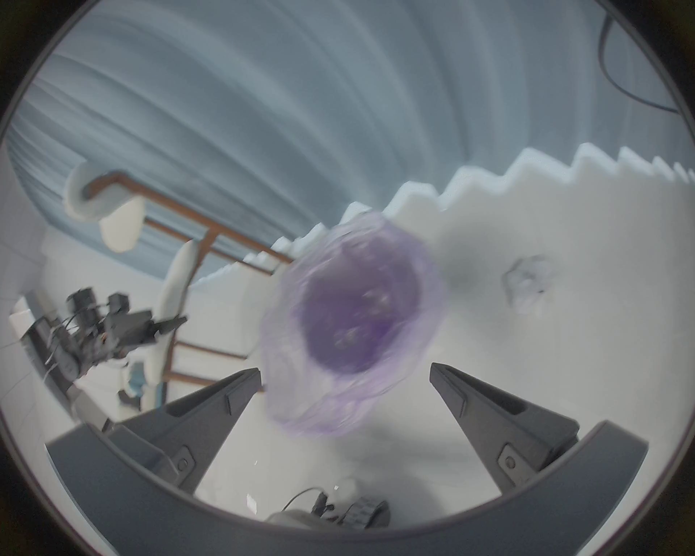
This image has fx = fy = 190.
how much deeper in the frame is the surface at <223, 270> than the surface at <460, 307>
Use centimeters.
100.2 cm farther.
Estimate the distance that separates the surface at <275, 271> and the surface at <192, 185>. Use centimeters.
50.4 cm
depth from camera for the surface at <192, 185>
Use centimeters.
That's 50.5 cm.
Figure out whether the surface at <467, 317> or the surface at <275, 271> is nearer the camera.
The closer one is the surface at <467, 317>.
What's the range from the camera to the surface at <193, 171> in centimeters?
Around 44.7 cm.
Tell me the distance between the surface at <223, 270> and the surface at <467, 317>. Use centimeters.
approx 162.2 cm
Report the depth value at the surface at <248, 227>. Use centimeters.
Around 77.0 cm.
Please estimate how far the surface at <460, 307> lies from the surface at <193, 171>. Use centimeters.
Just about 84.7 cm.
